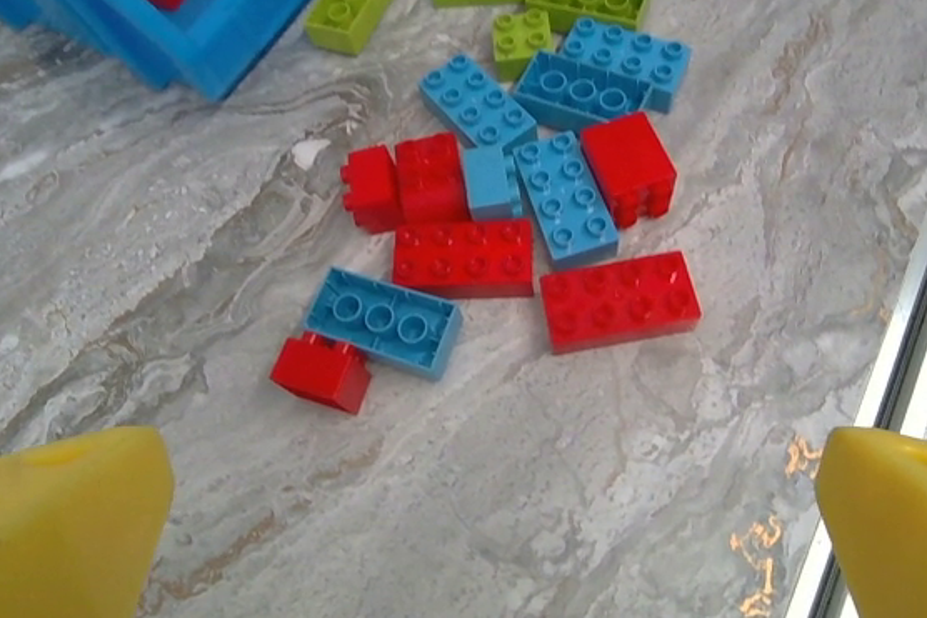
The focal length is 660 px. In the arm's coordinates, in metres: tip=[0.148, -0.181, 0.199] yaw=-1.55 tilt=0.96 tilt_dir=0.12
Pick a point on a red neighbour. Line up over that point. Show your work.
Red neighbour: at (627, 300)
Where the gripper would land: (559, 539)
Gap right in the picture: about 0.035 m
Gap up in the picture: about 0.090 m
Picture right, in the arm's axes = (cos(yaw), sin(yaw)) = (cos(-1.55), sin(-1.55)) = (0.021, -1.000)
Picture up, in the arm's axes = (-sin(yaw), cos(yaw)) = (1.000, 0.021)
Move = gap right * picture right + gap up * picture up = 0.035 * (0.021, -1.000) + 0.090 * (1.000, 0.021) = (0.091, -0.033) m
New position = tip + move = (0.148, -0.181) + (0.091, -0.033) = (0.239, -0.214) m
Distance to move = sqrt(0.091^2 + (-0.033)^2) = 0.097 m
Lined up to begin with (within 0.02 m)? 0.097 >= 0.02, so no
